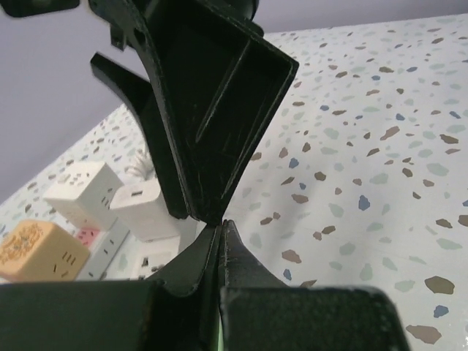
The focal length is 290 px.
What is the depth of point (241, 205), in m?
0.340
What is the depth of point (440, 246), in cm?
24.0
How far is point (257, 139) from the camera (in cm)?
12.7
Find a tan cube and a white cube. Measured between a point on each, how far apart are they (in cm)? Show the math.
Tan cube: pixel (39, 251), depth ≈ 26.4 cm
White cube: pixel (82, 194), depth ≈ 30.2 cm
Offset across the image ≈ 5.5 cm
Depth offset = 30.2 - 26.4 = 3.8 cm
Distance = √(offset across the image² + depth offset²) = √(5.5² + 3.8²) = 6.7 cm
